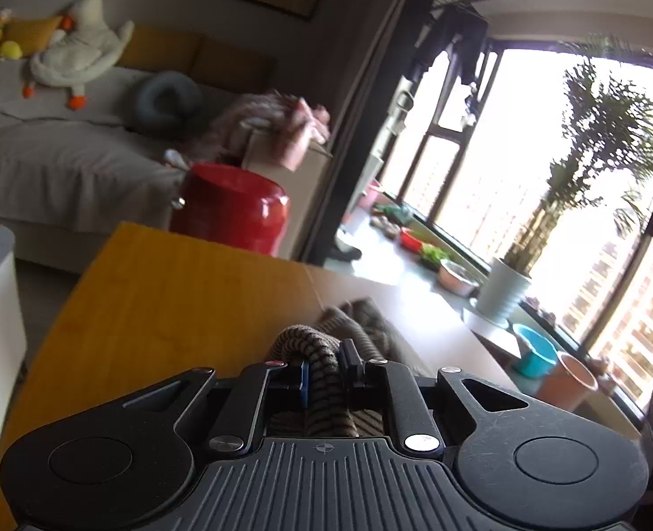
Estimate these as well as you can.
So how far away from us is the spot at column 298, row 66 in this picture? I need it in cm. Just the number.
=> 147.2
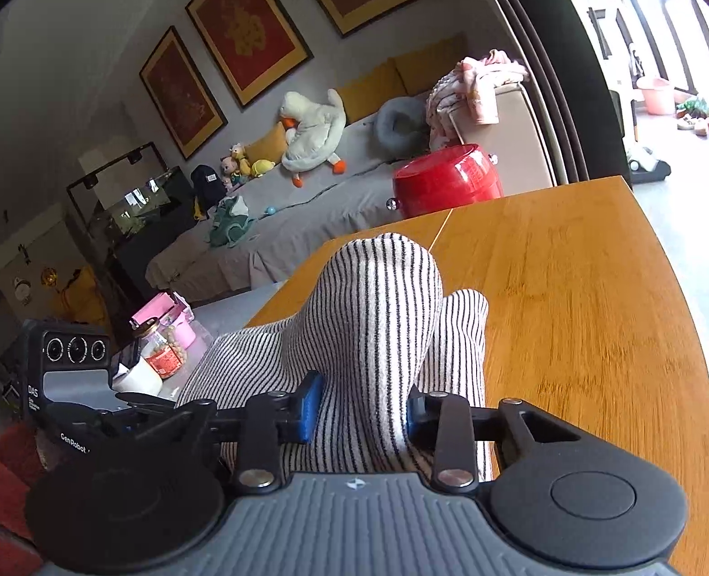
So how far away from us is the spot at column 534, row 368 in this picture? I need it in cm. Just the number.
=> 19.0
